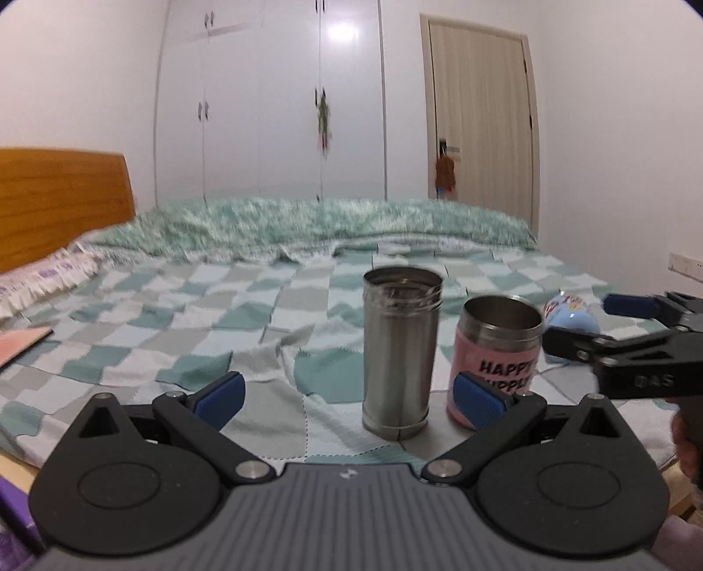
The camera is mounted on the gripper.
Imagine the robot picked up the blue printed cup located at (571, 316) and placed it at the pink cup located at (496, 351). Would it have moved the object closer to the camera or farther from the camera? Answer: closer
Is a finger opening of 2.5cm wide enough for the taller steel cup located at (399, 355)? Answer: no
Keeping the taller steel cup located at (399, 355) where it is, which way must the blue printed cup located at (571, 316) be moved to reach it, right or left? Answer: left
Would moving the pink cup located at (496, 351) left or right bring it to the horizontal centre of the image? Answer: left
